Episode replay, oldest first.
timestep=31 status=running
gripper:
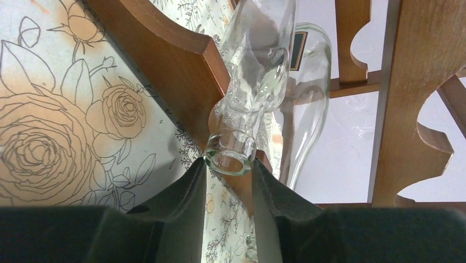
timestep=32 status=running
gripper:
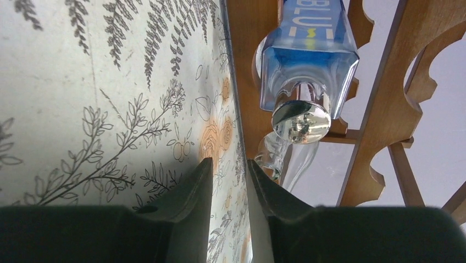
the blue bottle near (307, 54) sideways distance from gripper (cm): right: 5.0
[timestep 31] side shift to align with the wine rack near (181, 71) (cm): left: 2.4
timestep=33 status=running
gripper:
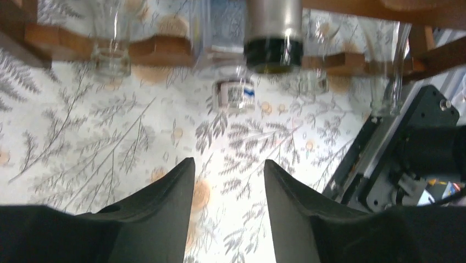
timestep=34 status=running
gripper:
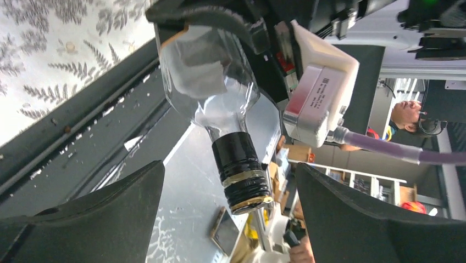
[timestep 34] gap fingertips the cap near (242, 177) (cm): 1.1
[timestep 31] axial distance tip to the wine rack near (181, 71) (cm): 1.7
